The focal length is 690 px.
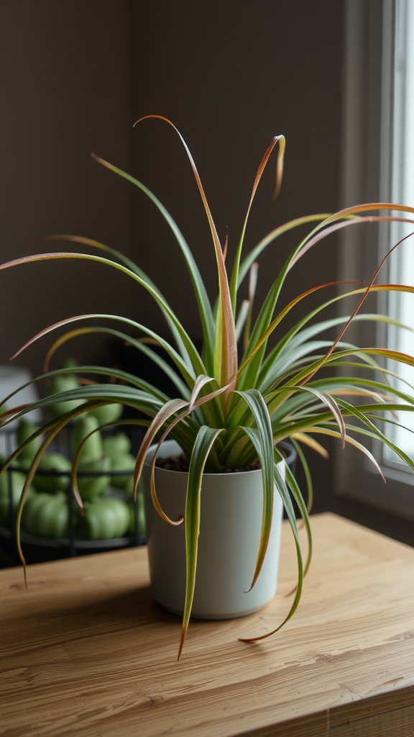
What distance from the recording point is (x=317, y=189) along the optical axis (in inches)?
57.6

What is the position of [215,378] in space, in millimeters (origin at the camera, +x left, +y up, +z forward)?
(-8, -10, 676)

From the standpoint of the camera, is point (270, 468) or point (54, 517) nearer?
point (270, 468)

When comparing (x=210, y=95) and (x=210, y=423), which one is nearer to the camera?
(x=210, y=423)

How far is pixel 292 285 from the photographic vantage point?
1.53 m

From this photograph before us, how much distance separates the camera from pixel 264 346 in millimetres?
705

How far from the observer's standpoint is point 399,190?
4.25 feet

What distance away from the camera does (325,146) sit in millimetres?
1421

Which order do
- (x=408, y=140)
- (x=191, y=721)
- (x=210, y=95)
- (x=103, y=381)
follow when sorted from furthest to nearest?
(x=103, y=381), (x=210, y=95), (x=408, y=140), (x=191, y=721)

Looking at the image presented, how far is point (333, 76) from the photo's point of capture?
1.39 metres

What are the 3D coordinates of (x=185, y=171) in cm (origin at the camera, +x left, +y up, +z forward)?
(7, 64, 226)

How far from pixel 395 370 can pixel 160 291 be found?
1306 mm

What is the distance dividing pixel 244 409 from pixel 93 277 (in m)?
2.09

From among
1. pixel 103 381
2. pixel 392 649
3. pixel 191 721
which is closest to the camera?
pixel 191 721

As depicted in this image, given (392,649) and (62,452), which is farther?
(62,452)

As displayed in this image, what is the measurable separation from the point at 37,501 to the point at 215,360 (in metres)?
0.47

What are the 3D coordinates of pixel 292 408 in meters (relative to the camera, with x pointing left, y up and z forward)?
(-0.09, -0.04, 0.74)

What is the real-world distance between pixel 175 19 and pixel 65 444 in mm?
1382

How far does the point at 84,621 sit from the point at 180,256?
1.78 m

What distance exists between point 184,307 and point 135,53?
105 cm

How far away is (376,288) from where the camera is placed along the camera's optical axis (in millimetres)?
639

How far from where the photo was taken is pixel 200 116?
79.8 inches

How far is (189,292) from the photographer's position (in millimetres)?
2229
